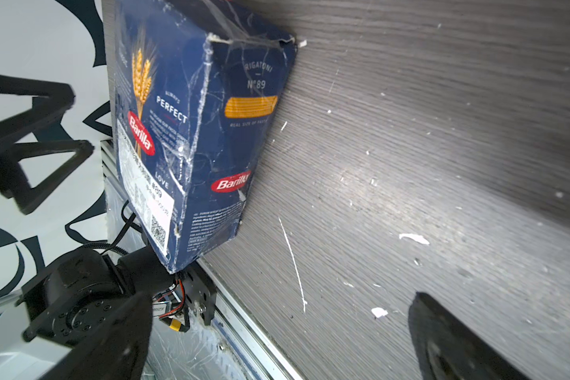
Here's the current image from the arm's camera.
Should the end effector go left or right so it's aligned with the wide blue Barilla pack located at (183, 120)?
Left.
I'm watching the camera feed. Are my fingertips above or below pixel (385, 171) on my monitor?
Below.
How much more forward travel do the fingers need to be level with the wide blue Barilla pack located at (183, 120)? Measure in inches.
About 3.7 inches.
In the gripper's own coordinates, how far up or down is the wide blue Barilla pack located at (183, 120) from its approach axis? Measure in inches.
1.2 inches up.
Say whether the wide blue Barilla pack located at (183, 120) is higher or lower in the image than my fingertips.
Higher.
